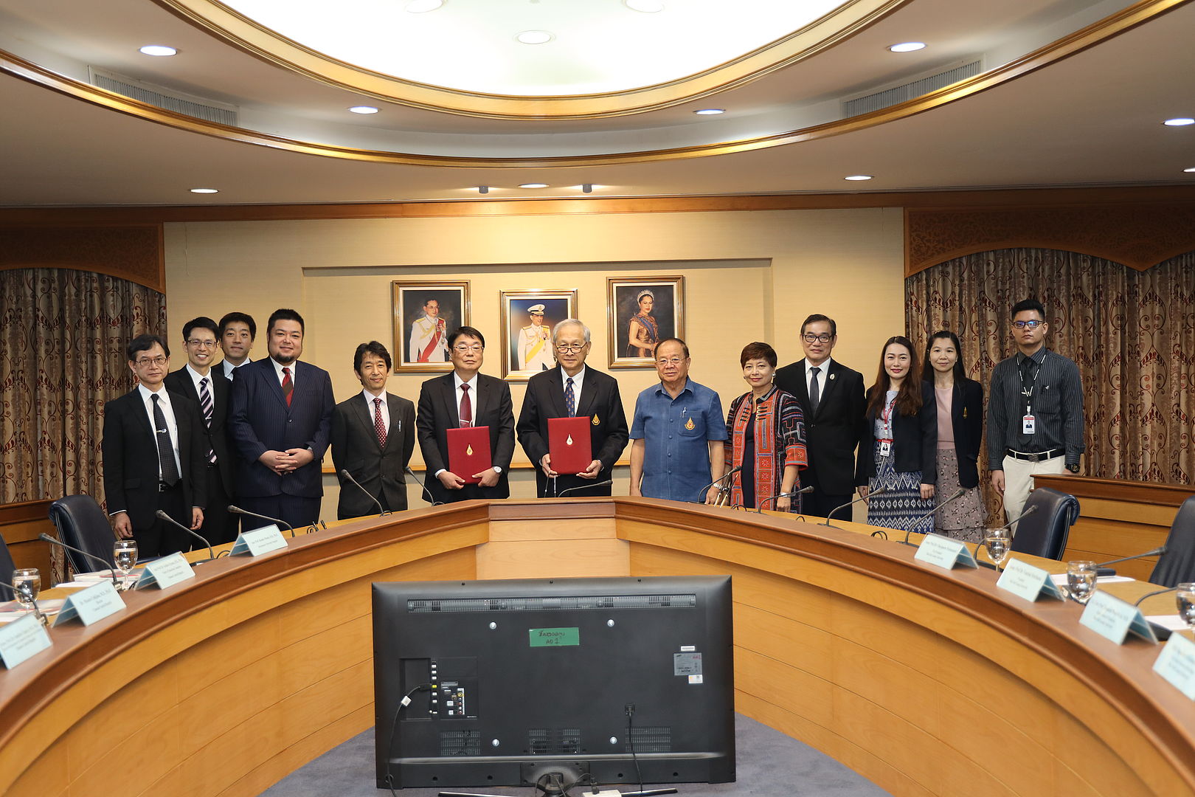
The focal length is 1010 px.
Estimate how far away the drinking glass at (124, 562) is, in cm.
266.2
